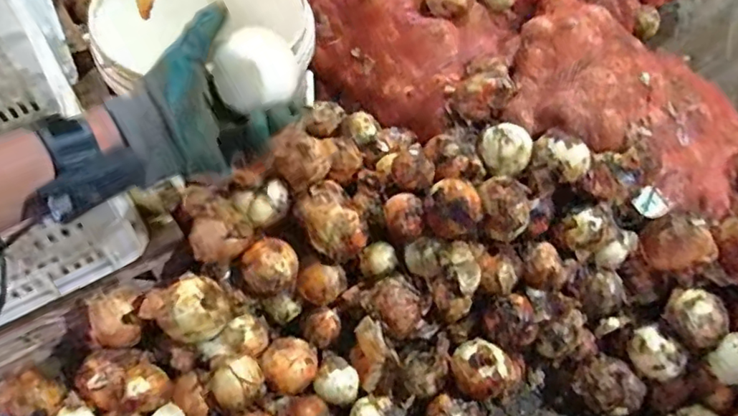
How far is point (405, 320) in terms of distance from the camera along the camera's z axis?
2.616 ft

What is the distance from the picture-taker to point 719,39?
1.33 meters

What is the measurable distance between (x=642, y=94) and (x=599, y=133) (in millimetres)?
123

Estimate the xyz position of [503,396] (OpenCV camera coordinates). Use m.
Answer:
(0.217, 0.303, 0.875)

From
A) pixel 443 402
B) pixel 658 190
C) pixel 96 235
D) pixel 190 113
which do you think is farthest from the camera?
pixel 658 190

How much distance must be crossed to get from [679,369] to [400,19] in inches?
29.66

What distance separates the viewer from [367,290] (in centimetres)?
85.7

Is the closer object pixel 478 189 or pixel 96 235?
pixel 96 235

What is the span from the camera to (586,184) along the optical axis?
86.4 cm

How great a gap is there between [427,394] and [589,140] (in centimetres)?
51.0

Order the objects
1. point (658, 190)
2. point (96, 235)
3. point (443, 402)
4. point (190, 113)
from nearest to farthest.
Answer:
point (190, 113) < point (96, 235) < point (443, 402) < point (658, 190)

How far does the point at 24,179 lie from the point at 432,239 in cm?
56.0

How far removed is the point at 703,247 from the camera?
0.83m

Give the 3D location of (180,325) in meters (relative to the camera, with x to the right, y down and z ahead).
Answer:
(-0.262, 0.164, 0.755)

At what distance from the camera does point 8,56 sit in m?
0.82

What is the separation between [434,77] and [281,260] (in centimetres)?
44.5

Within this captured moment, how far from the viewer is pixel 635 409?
84.0cm

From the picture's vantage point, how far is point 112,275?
31.64 inches

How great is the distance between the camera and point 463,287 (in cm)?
80.9

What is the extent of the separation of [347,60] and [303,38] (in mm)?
283

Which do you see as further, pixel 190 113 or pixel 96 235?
pixel 96 235

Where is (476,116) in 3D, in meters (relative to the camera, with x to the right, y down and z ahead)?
(0.185, -0.157, 0.932)

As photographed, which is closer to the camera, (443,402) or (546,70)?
(443,402)
